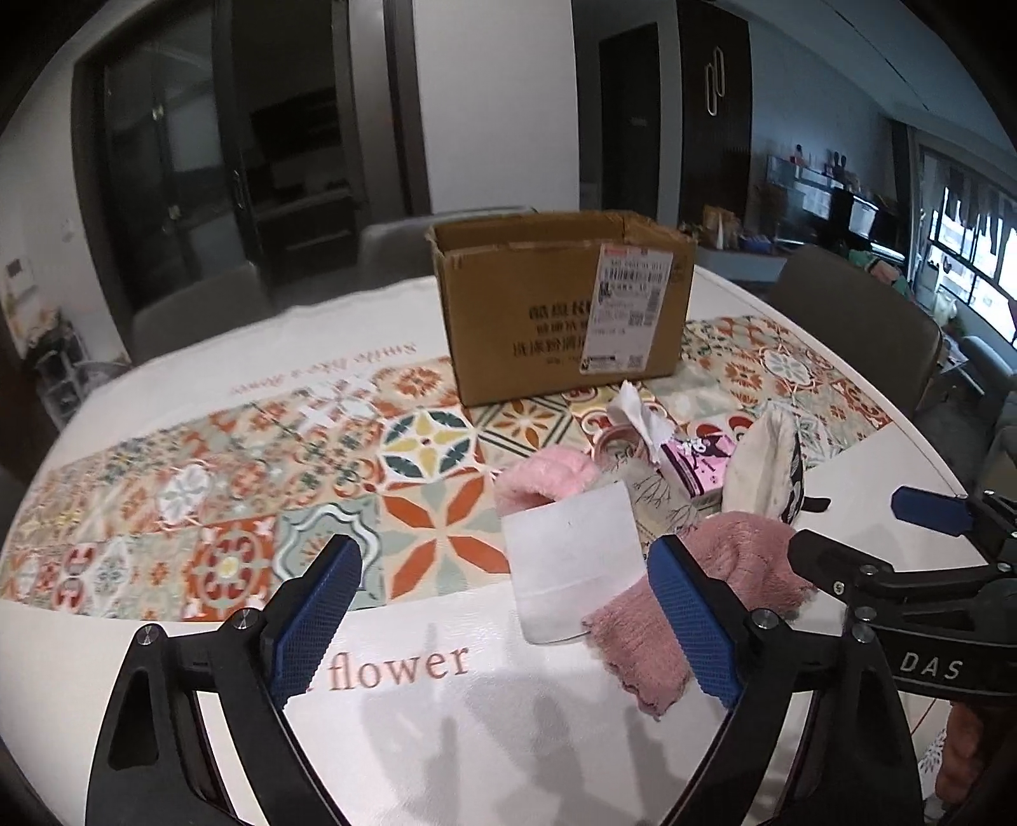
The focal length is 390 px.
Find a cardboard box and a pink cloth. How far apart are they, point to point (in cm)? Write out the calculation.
Cardboard box: pixel (520, 282), depth ≈ 29.5 cm
Pink cloth: pixel (559, 471), depth ≈ 23.5 cm
Offset across the image ≈ 14.4 cm
Depth offset = 29.5 - 23.5 = 6.0 cm
Total distance = √(offset across the image² + depth offset²) = √(14.4² + 6.0²) = 15.6 cm
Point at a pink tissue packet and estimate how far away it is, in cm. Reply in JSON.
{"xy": [693, 462], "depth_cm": 26.6}
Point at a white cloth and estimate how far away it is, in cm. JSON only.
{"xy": [573, 551], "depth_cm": 20.3}
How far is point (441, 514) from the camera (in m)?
0.283
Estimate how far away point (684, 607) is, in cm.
8.5
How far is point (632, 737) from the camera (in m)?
0.156
